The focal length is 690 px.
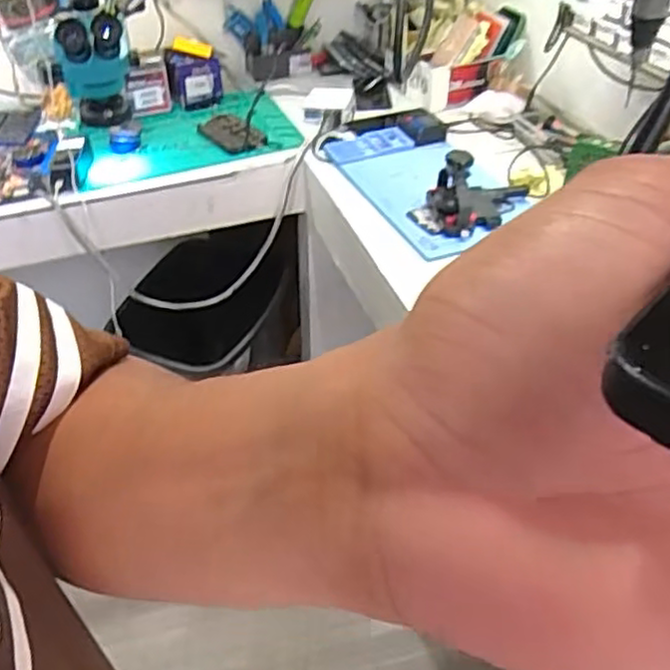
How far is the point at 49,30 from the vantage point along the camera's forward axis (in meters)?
1.294

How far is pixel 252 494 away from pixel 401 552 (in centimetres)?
4.4

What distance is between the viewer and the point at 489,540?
0.136 m

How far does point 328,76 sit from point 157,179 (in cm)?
54.6

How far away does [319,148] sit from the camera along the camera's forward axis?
1299mm

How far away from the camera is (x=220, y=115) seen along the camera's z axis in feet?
4.529

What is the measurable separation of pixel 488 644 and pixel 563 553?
23 millimetres

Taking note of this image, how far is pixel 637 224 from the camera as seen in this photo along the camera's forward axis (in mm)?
136

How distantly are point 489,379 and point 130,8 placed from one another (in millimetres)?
1351

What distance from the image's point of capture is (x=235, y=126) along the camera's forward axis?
1353mm

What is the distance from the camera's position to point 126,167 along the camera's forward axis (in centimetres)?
125.8

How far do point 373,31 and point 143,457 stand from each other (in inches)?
61.96

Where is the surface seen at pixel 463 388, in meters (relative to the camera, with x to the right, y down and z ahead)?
(0.021, 0.009, 0.131)

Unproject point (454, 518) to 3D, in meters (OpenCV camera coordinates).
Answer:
(0.020, 0.033, 0.137)

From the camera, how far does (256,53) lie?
5.004ft

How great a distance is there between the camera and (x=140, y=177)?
4.060 feet

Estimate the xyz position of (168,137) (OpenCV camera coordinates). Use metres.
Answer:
(-0.346, -0.409, 1.347)
